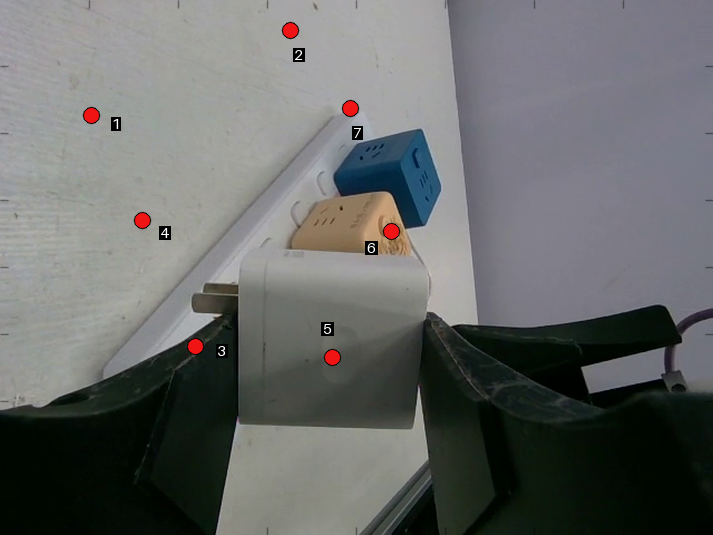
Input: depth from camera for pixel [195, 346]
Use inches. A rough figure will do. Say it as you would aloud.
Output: Four inches
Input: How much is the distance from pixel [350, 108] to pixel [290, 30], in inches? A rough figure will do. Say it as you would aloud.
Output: Four inches
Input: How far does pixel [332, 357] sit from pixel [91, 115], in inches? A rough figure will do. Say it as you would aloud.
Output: Seven inches
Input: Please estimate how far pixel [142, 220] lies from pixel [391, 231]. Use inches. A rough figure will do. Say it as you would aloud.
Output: Six inches
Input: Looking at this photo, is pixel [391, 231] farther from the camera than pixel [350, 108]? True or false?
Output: False
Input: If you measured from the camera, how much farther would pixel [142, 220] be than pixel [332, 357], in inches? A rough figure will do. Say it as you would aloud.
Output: Four inches
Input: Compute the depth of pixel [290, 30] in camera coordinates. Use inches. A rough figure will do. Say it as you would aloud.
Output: Fourteen inches
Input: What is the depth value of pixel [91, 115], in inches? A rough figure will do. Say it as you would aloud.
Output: Nine inches
